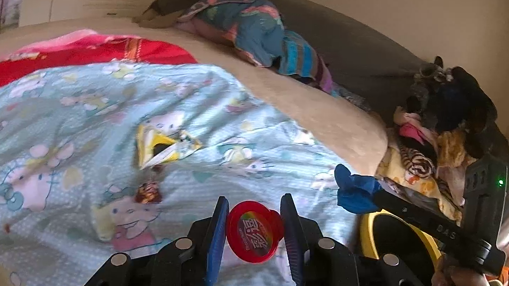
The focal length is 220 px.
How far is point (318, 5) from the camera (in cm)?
158.6
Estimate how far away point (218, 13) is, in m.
1.143
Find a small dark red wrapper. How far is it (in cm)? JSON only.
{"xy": [148, 194], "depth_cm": 23.8}
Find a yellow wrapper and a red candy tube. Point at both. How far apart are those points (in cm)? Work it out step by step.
Yellow wrapper: at (162, 147), depth ~ 30.4 cm
Red candy tube: at (255, 236), depth ~ 10.4 cm
Gap in the image plane ~ 14.3 cm
Depth gap = 30.4 - 10.4 = 20.0 cm
Total distance = sqrt(gap in the image plane**2 + depth gap**2) = sqrt(14.3**2 + 20.0**2) = 24.6 cm
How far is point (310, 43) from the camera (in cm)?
159.6
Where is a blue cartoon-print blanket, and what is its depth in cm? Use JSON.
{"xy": [75, 125], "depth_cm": 25.0}
